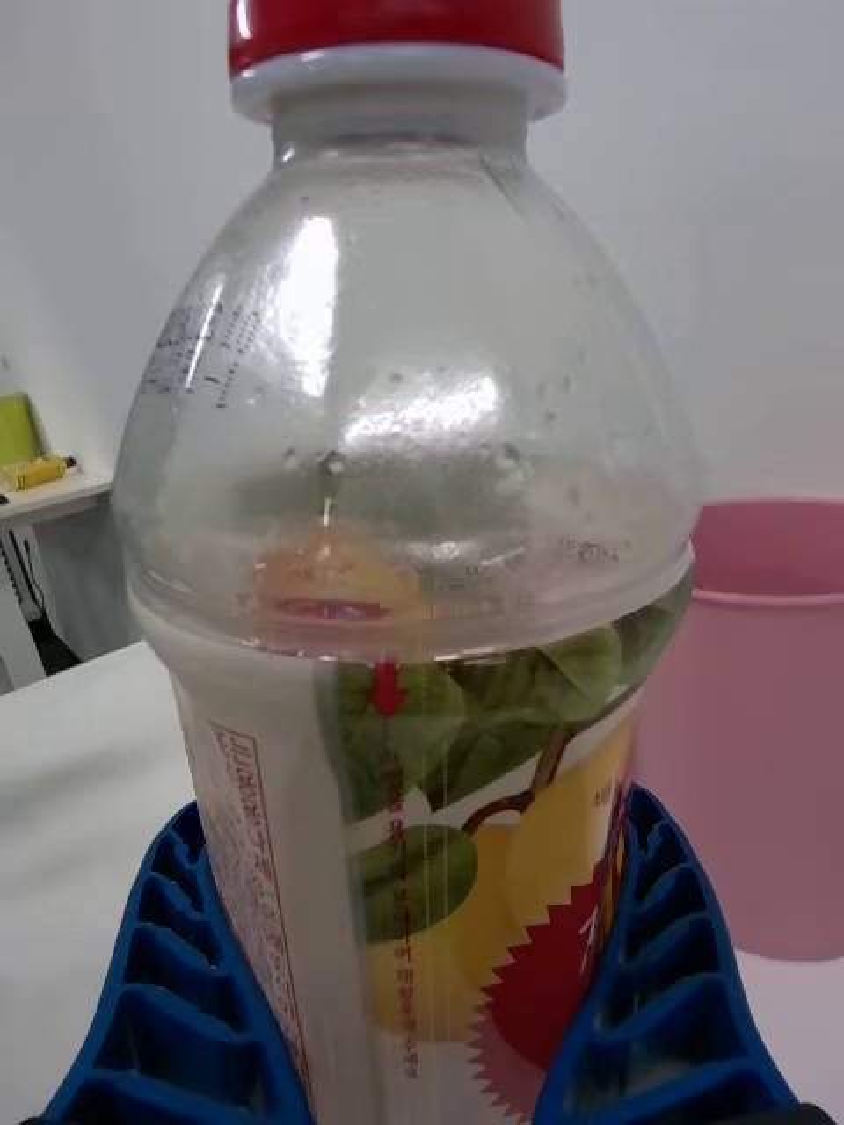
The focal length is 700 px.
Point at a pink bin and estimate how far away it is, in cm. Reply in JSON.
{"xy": [746, 725], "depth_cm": 34.0}
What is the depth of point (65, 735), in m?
0.745
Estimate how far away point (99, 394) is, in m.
1.504
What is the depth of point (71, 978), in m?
0.441
